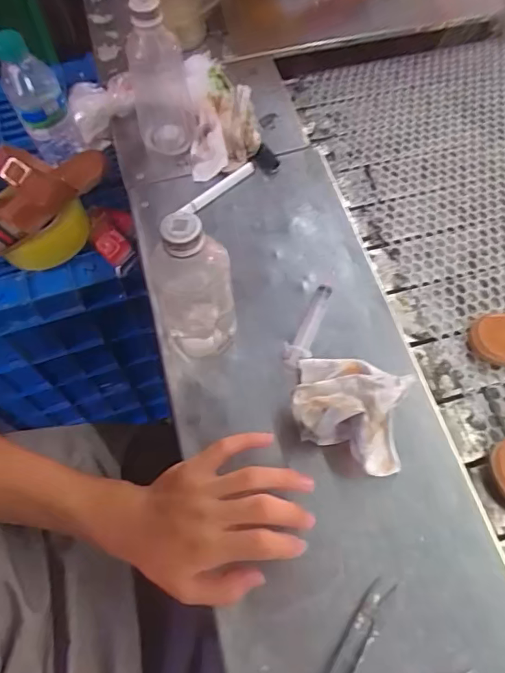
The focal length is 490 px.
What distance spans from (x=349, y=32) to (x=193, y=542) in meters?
0.72

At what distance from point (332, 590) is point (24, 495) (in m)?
0.27

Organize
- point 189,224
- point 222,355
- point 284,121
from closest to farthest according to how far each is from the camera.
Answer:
1. point 189,224
2. point 222,355
3. point 284,121

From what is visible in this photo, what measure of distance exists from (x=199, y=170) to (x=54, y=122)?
0.620 ft

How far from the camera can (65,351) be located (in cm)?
78.1

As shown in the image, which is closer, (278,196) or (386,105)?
(278,196)

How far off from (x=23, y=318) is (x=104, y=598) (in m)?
0.37

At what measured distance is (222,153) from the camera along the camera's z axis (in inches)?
23.36

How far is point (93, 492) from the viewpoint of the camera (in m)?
0.43

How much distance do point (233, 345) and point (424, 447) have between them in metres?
0.21

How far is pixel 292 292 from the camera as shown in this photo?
52.0cm

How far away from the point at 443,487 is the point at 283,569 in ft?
0.51

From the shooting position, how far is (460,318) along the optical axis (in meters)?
0.54

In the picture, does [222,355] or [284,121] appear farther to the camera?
[284,121]

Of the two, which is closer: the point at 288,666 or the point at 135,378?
the point at 288,666

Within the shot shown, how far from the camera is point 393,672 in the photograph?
0.39 meters

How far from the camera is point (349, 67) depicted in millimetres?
751

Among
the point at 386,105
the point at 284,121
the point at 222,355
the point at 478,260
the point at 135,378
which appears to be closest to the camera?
the point at 222,355

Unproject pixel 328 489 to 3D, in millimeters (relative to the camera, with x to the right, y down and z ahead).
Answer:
(68, 136, 444)

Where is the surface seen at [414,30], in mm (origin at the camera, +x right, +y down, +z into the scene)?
(245, -464, 721)

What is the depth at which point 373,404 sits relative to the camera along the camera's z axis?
45.2 centimetres

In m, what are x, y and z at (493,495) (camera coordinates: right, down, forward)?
(0.229, 0.151, 0.471)

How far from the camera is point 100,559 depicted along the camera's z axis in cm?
49.2
